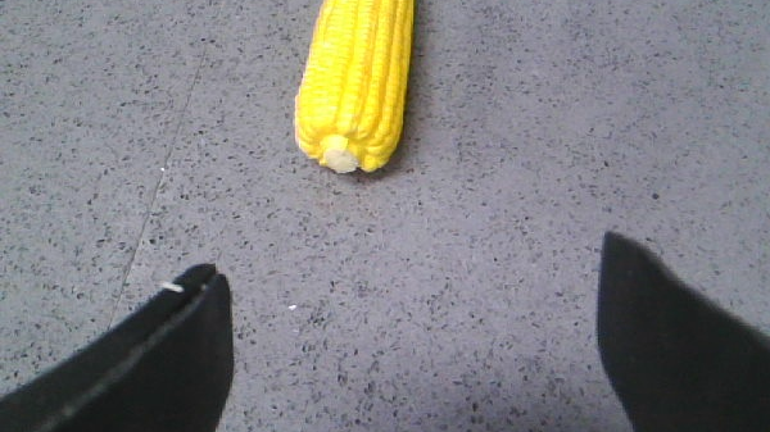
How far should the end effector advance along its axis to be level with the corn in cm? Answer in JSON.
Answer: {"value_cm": 17.7}
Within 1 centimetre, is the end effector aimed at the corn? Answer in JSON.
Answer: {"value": false}
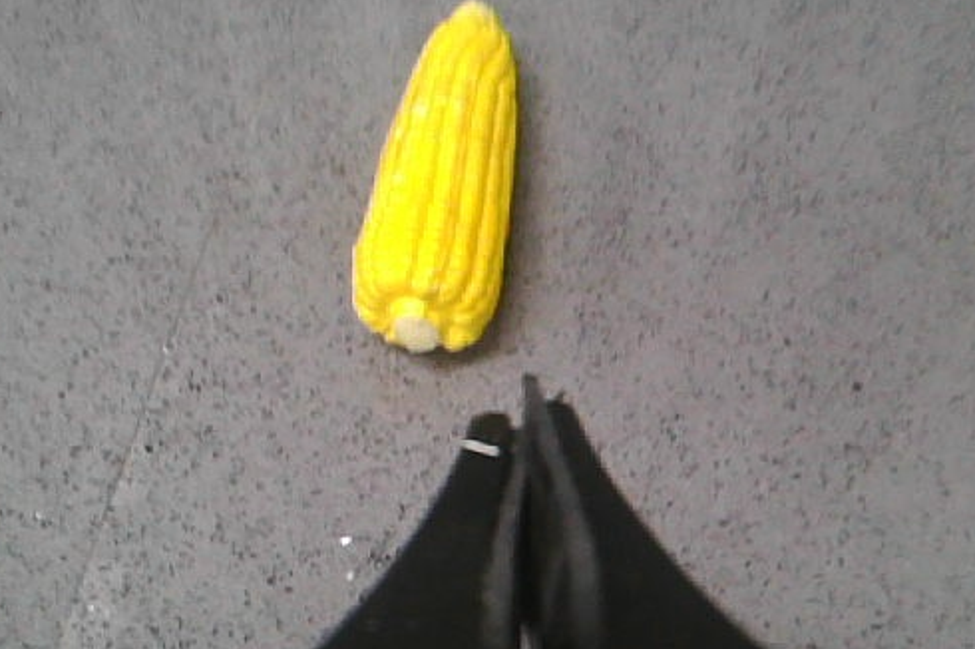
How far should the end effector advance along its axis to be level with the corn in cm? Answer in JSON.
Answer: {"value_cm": 19.3}
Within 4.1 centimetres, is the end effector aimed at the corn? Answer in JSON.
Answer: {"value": false}
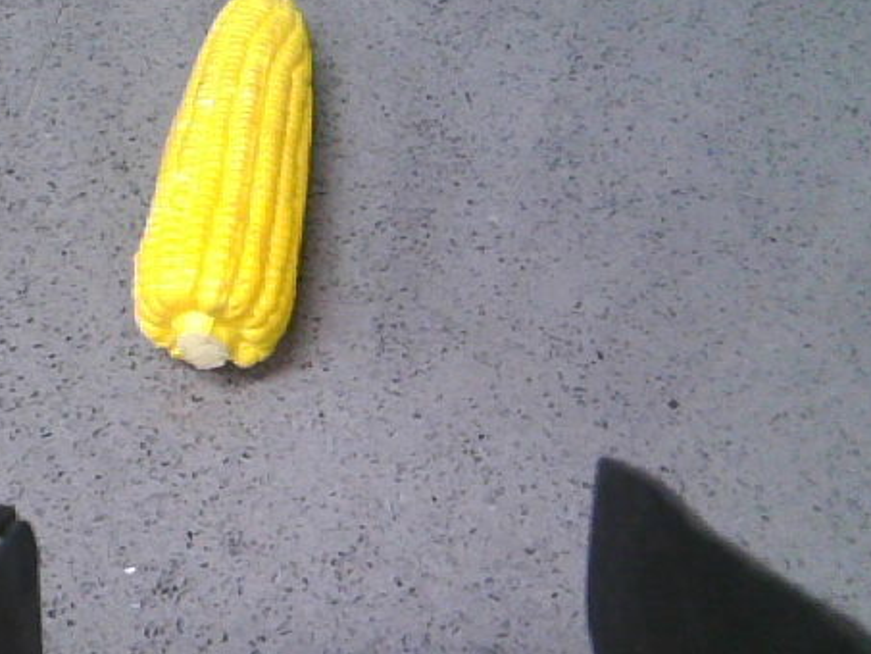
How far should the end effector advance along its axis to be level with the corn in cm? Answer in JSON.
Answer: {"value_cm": 17.9}
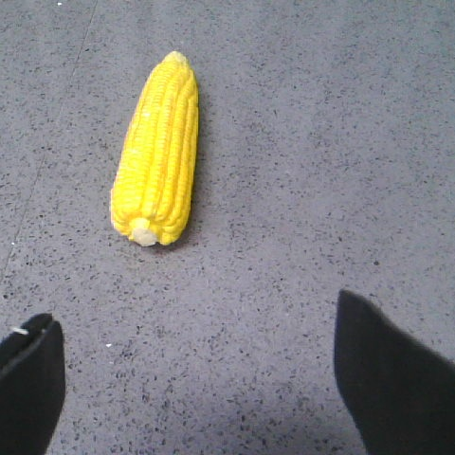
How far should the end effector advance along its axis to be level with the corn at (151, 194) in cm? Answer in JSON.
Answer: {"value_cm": 16.7}
